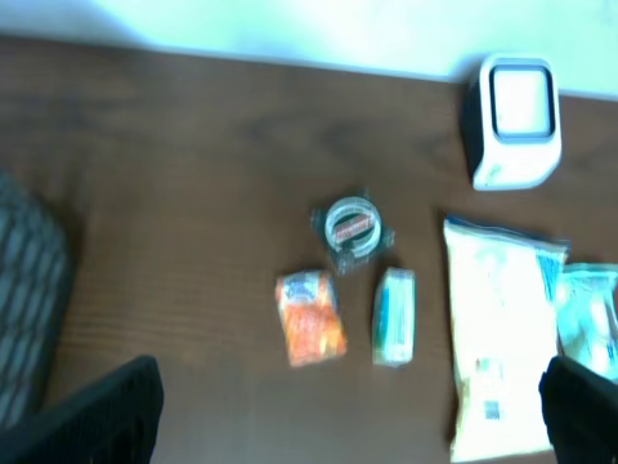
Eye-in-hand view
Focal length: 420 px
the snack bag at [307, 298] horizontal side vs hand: left
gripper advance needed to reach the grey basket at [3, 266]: 16.5 centimetres
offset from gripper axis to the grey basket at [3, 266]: 22.8 centimetres left and 6.8 centimetres down
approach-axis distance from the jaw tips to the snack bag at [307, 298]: 25.2 centimetres
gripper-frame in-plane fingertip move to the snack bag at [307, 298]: 3.8 centimetres left and 15.4 centimetres down
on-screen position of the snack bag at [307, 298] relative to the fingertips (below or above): above
